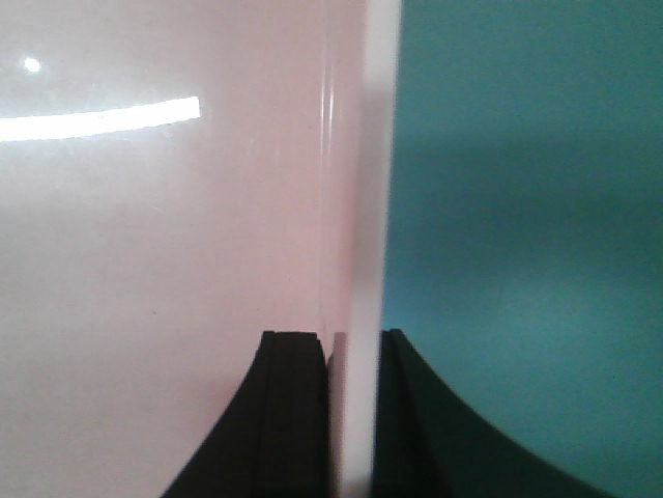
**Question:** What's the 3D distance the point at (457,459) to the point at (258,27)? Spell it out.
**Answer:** One hundred sixty-two millimetres

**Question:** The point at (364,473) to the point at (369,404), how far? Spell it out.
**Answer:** Eleven millimetres

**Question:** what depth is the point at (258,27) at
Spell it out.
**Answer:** One hundred eighty-five millimetres

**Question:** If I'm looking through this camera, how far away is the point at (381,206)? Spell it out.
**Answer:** One hundred three millimetres

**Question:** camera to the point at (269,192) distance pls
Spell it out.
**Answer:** One hundred ninety-two millimetres

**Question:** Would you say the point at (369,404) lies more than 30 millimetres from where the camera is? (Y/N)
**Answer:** Y

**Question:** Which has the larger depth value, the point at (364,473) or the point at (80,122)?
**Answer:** The point at (80,122)

